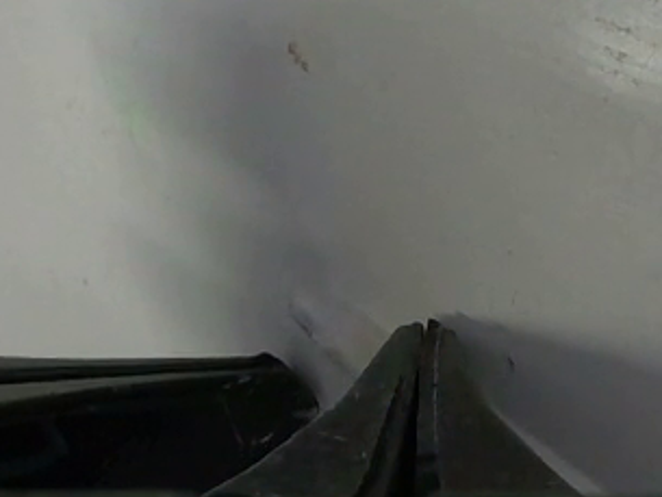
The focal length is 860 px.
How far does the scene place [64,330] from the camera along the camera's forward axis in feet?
0.914

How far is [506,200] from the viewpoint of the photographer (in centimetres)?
12.8

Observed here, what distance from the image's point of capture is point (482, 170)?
13.0 centimetres

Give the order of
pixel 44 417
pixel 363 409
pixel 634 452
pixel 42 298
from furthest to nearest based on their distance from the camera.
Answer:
1. pixel 42 298
2. pixel 44 417
3. pixel 634 452
4. pixel 363 409

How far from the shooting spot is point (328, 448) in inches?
3.61

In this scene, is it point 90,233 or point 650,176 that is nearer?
point 650,176

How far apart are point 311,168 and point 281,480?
8.6cm

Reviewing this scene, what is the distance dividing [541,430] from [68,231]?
158 millimetres

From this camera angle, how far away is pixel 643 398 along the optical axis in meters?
0.122

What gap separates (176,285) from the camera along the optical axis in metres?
0.214

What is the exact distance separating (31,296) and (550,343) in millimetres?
202

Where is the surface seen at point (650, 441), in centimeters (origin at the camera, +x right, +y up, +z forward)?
(4.8, -2.9, 12.4)

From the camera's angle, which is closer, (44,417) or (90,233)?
(44,417)

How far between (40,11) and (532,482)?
0.599ft

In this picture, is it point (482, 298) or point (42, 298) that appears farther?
point (42, 298)

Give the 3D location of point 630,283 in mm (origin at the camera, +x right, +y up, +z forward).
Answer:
(42, -5, 117)

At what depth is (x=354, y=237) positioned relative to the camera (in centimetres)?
15.8

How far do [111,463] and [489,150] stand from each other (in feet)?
0.291

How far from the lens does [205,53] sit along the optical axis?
17.3 centimetres

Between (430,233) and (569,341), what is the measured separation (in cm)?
3.0

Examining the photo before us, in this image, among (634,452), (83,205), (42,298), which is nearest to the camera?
(634,452)

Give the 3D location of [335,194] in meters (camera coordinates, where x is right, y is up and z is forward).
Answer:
(0.001, 0.010, 0.158)

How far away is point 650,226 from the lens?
0.111 m
